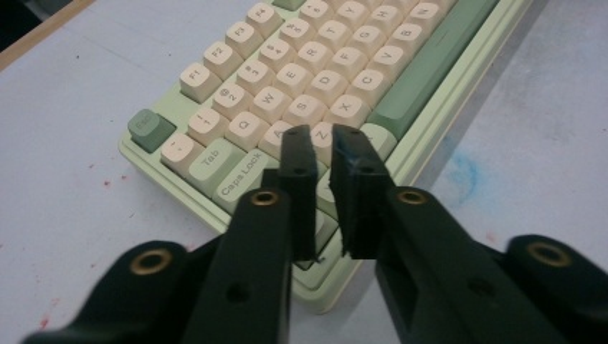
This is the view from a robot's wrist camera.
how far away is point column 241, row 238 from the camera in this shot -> approx. 6.5 cm
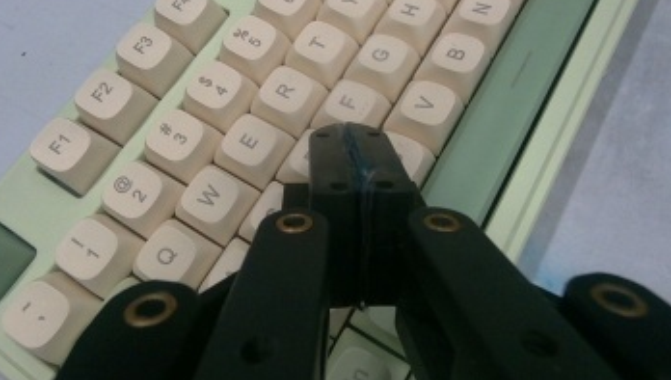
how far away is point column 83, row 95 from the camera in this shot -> approx. 12.0 cm
